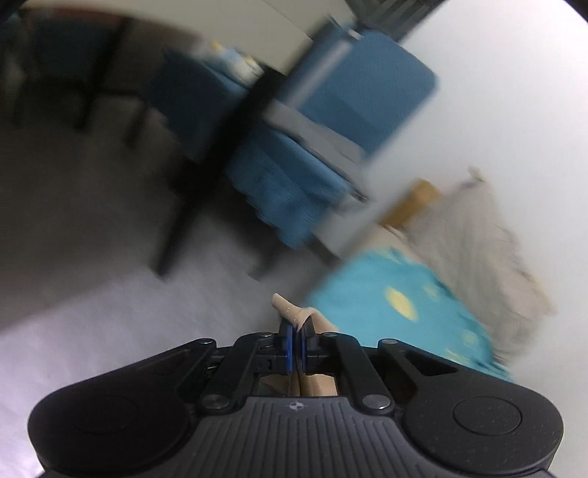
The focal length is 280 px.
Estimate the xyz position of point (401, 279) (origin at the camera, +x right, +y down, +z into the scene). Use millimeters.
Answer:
(223, 49, 552)

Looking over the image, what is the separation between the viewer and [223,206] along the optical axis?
42.66 inches

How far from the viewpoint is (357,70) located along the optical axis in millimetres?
881

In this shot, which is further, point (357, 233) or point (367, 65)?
point (357, 233)

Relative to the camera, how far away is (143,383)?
6.1 centimetres

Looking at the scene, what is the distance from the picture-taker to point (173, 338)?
24.37 inches

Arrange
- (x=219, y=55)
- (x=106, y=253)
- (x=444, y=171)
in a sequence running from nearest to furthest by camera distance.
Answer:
1. (x=106, y=253)
2. (x=219, y=55)
3. (x=444, y=171)

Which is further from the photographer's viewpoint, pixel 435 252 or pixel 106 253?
pixel 435 252

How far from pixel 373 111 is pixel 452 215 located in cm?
50.3

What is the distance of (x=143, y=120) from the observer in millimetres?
900

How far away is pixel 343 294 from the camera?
0.420 m

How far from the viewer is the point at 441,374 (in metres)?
0.067

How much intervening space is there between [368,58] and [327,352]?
3.747ft

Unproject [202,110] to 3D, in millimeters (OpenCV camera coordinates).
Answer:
(-300, -467, 751)

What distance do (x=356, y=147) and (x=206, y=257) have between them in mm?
681

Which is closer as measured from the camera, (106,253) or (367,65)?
(106,253)

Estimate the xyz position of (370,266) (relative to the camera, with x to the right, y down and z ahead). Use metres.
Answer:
(0.148, 0.019, 0.526)

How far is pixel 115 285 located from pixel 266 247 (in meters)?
0.608

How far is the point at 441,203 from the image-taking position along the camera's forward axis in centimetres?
83.6

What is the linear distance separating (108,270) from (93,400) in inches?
28.15

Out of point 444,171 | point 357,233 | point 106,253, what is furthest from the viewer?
point 357,233

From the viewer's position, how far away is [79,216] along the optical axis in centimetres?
62.0

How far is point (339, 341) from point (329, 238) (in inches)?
45.38
